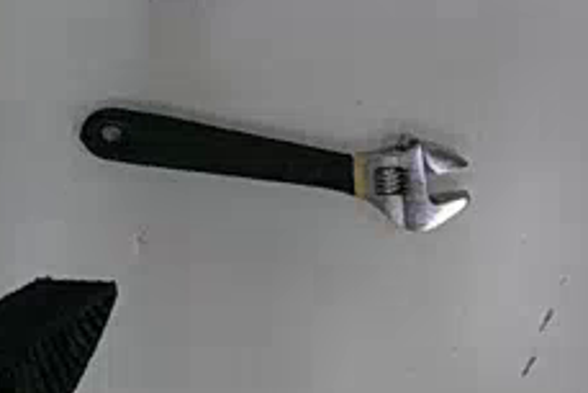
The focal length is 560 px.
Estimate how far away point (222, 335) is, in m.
0.309
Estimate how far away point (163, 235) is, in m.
0.281
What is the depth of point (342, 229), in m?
0.301
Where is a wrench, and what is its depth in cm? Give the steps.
Location: (139, 139)
Endpoints: (101, 111), (469, 198)
Size in pixels = √((469 − 101)² + (198 − 111)²) = 378 px
Actual size ≈ 18.7 cm
Depth = focal length × actual size ÷ size in pixels = 560 × 18.7 ÷ 378 = 27.7 cm
